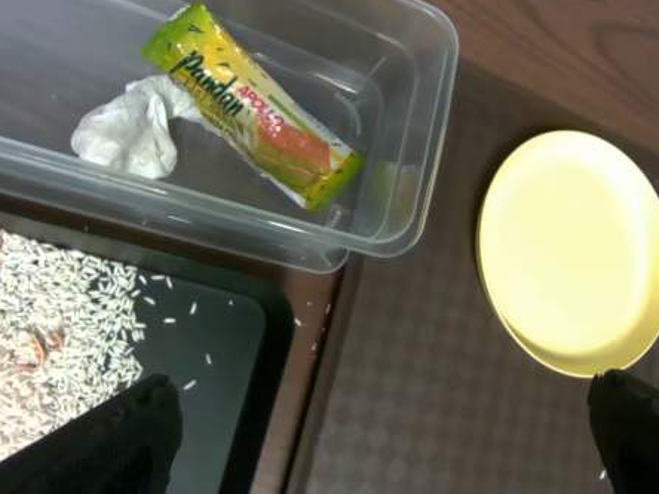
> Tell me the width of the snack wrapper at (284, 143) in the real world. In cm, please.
4.5
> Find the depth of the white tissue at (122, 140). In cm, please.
24.6
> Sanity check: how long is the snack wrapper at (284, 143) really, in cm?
13.3
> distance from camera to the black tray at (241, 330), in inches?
11.3
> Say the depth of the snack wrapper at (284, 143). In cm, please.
29.7
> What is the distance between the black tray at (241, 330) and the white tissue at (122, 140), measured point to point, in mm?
124
